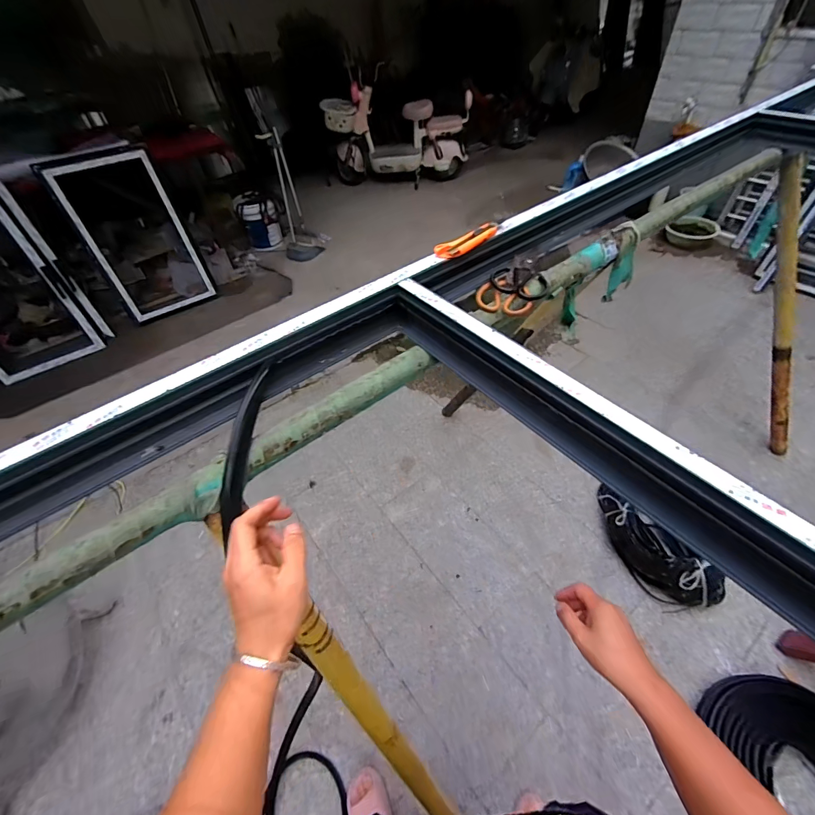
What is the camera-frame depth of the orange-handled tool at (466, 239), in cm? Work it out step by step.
Opposite edges: (435, 256), (499, 227)
Real size across the view ≈ 13.2 cm
Apparent size = √((499 - 435)² + (256 - 227)²) = 70 px
Focal length ≈ 380 px
Distance from the camera = focal length · real size / apparent size = 380 · 13.2 / 70 = 71.7 cm
